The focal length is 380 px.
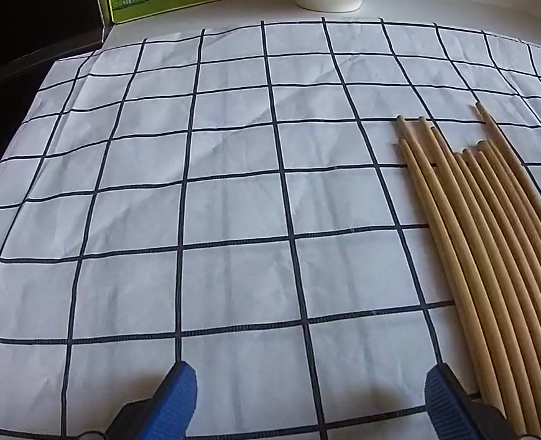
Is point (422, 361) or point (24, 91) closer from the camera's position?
point (422, 361)

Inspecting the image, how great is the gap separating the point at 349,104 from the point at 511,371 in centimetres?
16.8

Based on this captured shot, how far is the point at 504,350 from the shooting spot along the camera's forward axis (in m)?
0.117

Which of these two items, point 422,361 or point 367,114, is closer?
point 422,361

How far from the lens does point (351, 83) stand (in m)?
0.231

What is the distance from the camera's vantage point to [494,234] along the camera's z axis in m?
0.152

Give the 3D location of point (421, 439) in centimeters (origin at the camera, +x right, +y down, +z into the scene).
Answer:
(4.9, 7.2, 10.3)

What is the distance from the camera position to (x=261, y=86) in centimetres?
22.9

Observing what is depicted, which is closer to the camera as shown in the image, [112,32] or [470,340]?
[470,340]

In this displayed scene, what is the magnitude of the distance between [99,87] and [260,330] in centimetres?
20.5

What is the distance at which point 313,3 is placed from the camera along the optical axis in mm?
318

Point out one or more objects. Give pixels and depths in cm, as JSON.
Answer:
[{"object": "checked cloth", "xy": [219, 224], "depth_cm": 16.3}]

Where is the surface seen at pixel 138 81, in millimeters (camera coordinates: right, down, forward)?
(-91, -96, 239)

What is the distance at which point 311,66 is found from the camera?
0.798 feet

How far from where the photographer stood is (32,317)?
13.4 centimetres

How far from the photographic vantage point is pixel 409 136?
0.194 meters

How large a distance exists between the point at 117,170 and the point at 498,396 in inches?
7.86

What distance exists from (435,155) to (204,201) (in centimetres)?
11.9
